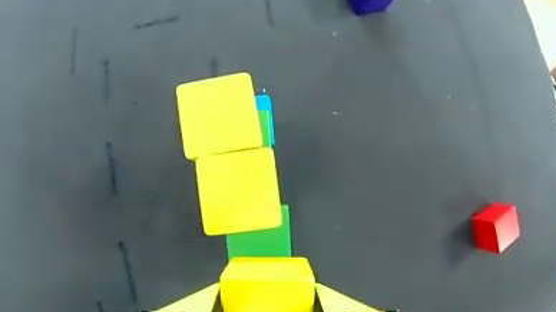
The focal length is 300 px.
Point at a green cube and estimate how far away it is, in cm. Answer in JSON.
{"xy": [267, 242], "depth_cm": 14.2}
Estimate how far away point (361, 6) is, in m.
0.201
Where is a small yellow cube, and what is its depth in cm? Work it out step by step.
Position in the image: (238, 182)
Opposite edges: (233, 153), (243, 231)
Apparent span = sqrt((243 - 233)^2 + (231 - 153)^2) = 79 px
True span ≈ 3.0 cm
Depth = focal length * true span / apparent span = 300 * 3.0 / 79 = 11.4 cm
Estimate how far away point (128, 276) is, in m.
0.193
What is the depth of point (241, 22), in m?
0.207
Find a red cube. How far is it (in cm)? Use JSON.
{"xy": [496, 223], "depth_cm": 18.1}
